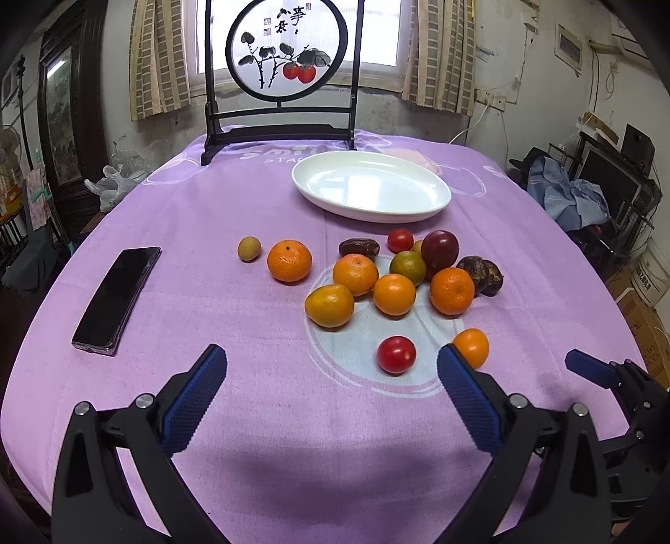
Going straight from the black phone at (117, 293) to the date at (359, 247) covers 283 millimetres.
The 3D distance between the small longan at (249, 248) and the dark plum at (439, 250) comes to 197 millimetres.
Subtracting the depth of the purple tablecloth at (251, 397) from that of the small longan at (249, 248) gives 97 millimetres.
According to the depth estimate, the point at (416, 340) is 214 millimetres from the camera.
